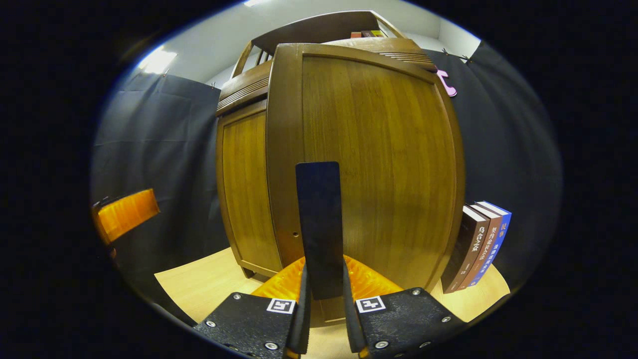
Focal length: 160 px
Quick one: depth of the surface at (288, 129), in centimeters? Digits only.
15.4

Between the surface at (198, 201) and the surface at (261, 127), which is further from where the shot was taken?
surface at (198, 201)

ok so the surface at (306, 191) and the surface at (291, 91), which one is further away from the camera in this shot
surface at (291, 91)

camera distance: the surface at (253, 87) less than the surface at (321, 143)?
nope

